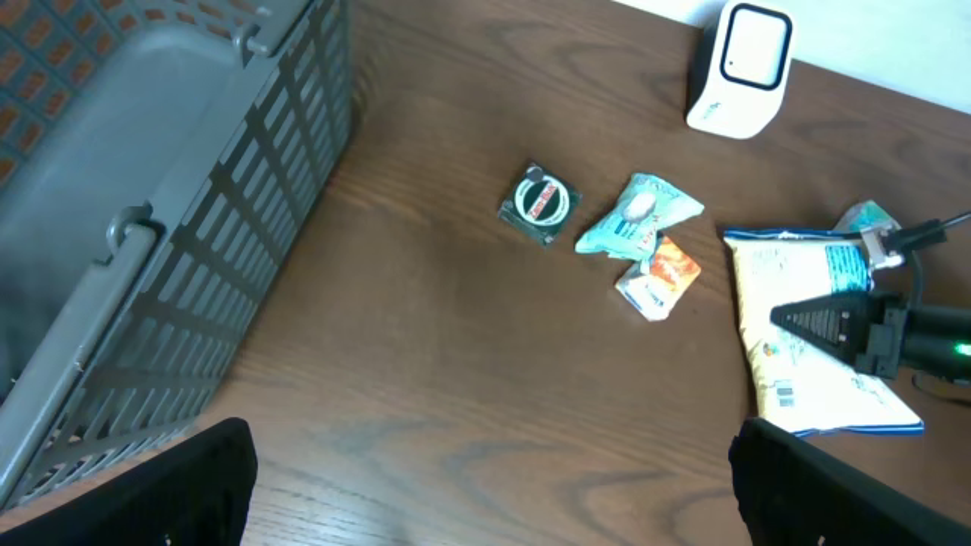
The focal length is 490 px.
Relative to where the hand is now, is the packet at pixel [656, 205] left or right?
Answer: That's right.
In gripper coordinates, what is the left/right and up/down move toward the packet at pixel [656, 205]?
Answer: It's 0.168 m right and 0.085 m down in the gripper's frame.
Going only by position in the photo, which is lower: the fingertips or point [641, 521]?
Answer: Point [641, 521] is lower in the photo.
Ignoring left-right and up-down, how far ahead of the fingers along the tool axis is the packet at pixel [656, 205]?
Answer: 0.407 m forward.
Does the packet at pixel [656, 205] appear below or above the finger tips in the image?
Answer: The packet at pixel [656, 205] appears above the finger tips in the image.
